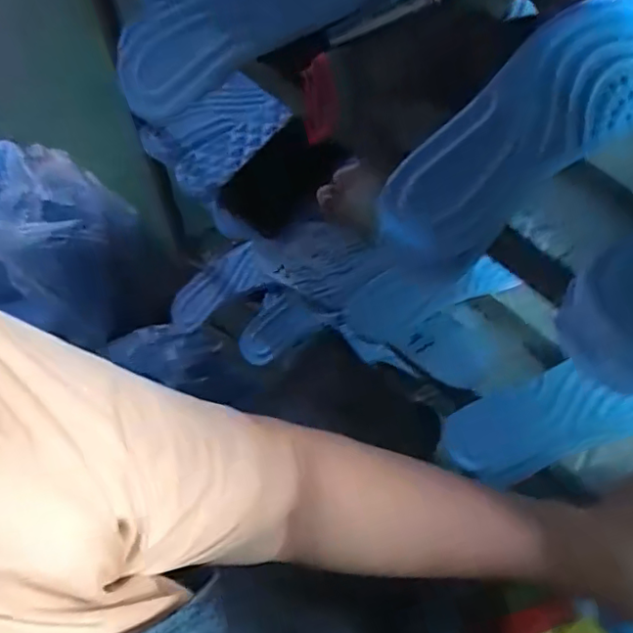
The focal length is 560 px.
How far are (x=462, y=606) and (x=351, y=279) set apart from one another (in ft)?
1.03

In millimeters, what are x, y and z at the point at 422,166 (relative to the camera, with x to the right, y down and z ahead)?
(62, -82, 329)

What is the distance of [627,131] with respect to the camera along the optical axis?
14.11 inches

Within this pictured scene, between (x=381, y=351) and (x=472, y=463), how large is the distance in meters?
0.14

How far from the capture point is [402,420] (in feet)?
1.73

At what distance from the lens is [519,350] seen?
529 millimetres

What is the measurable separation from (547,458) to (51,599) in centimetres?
38.2

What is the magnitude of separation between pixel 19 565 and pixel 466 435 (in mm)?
350

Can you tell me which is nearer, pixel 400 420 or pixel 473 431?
pixel 473 431

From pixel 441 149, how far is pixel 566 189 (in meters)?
0.08

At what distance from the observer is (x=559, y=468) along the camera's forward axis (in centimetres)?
45.0

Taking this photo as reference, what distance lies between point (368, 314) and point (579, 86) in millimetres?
250

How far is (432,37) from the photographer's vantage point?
41.3cm

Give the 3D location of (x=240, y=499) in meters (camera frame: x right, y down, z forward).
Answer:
(-0.039, 0.098, 0.290)

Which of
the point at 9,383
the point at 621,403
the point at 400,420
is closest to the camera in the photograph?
the point at 9,383

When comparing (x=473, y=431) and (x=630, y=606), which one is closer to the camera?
(x=630, y=606)

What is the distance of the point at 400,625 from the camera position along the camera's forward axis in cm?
45.9

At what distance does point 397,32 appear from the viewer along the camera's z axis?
16.04 inches

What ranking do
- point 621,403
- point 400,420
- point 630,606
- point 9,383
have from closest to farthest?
point 9,383 < point 630,606 < point 621,403 < point 400,420

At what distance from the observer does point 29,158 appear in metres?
1.01

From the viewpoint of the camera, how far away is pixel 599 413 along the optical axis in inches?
17.27

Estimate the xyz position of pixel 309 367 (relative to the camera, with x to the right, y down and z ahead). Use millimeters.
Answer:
(-3, 52, 534)

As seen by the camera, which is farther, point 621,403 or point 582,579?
point 621,403
